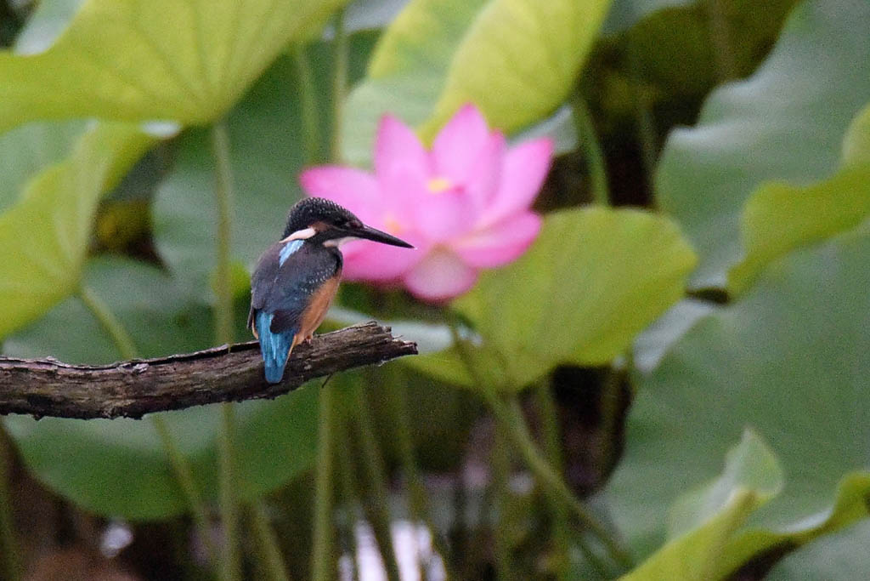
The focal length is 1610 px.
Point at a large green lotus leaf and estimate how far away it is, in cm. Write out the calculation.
Position in the image: (251, 174)
Opposite edges: (172, 270), (354, 35)
Apparent size = √((354 − 172)² + (270 − 35)²) = 297 px
True size ≈ 36.7 cm
Depth = focal length × true size / apparent size = 1610 × 36.7 / 297 = 198.9 cm
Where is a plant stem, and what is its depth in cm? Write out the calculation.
Position in the image: (157, 421)
Opposite edges: (87, 287), (215, 556)
Apparent size = √((215 − 87)² + (556 − 287)²) = 298 px
True size ≈ 32.2 cm
Depth = focal length × true size / apparent size = 1610 × 32.2 / 298 = 174.0 cm
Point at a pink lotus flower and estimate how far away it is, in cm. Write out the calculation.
Position in the image: (438, 204)
Opposite edges: (308, 193), (543, 181)
Apparent size = √((543 − 308)² + (193 − 181)²) = 235 px
True size ≈ 21.5 cm
Depth = focal length × true size / apparent size = 1610 × 21.5 / 235 = 147.3 cm
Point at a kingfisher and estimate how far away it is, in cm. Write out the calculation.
Position in the image: (302, 278)
Opposite edges: (265, 375), (340, 207)
Apparent size = √((340 − 265)² + (375 − 207)²) = 184 px
True size ≈ 11.4 cm
Depth = focal length × true size / apparent size = 1610 × 11.4 / 184 = 99.8 cm
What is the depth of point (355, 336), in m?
0.921
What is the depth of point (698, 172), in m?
1.810
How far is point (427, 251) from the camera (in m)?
1.456
